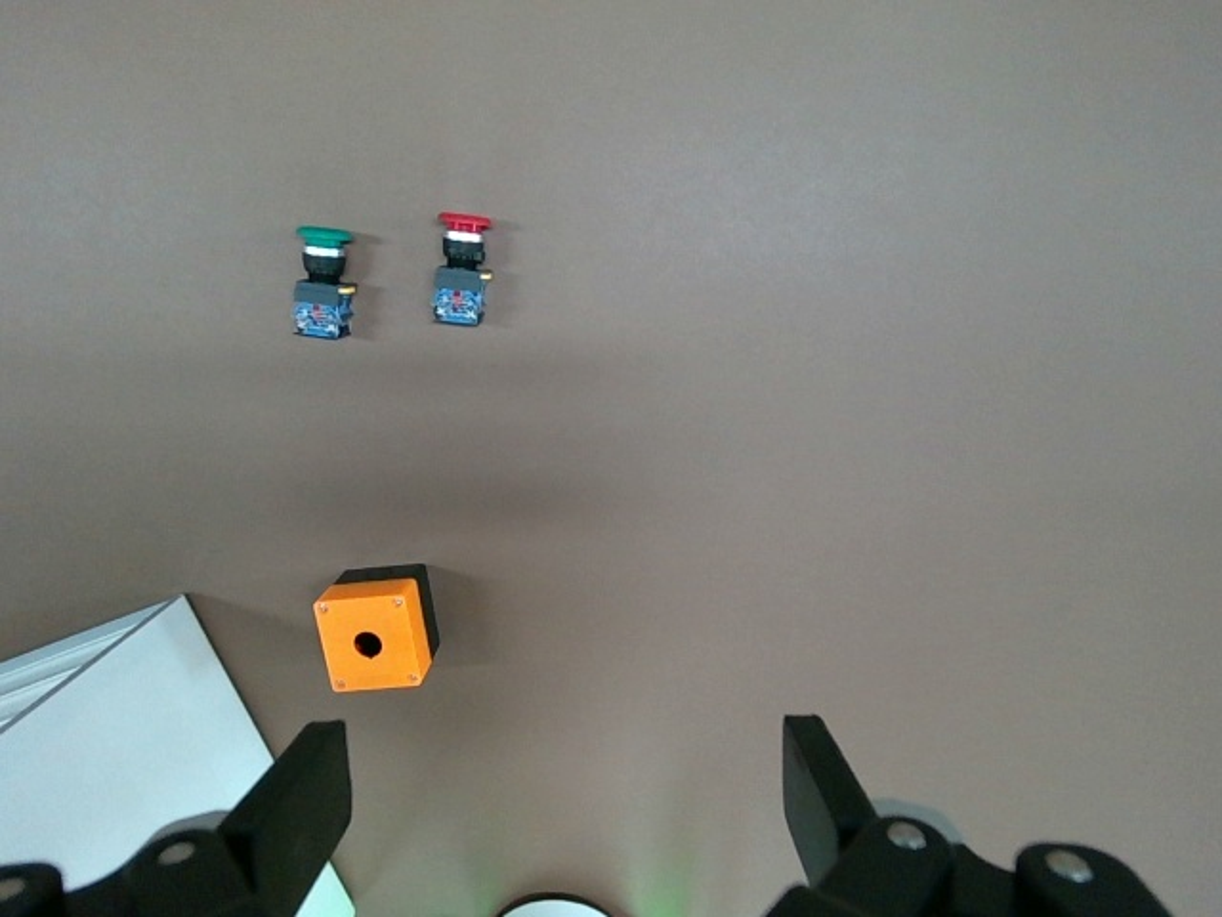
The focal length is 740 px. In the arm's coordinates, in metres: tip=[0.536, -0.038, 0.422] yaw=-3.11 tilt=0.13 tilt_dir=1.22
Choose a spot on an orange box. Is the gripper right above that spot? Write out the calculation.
Orange box: at (375, 619)
Spot straight below the gripper: (622, 408)
Offset right in the image ≈ -0.189 m
Offset up in the image ≈ -0.151 m
Image right, in the arm's axes = (cos(yaw), sin(yaw)) = (cos(-3.11), sin(-3.11)) = (-1.000, -0.032)
Image up, in the arm's axes = (-sin(yaw), cos(yaw)) = (0.032, -1.000)
Move = offset right × image right + offset up × image up = -0.189 × (-1.000, -0.032) + (-0.151) × (0.032, -1.000) = (0.184, 0.157) m
Goal = tip + move = (0.536, -0.038) + (0.184, 0.157) = (0.720, 0.119) m
Distance to move = √(0.184² + 0.157²) = 0.242 m
Lined up (within 0.02 m)? 0.242 ≥ 0.02, so no
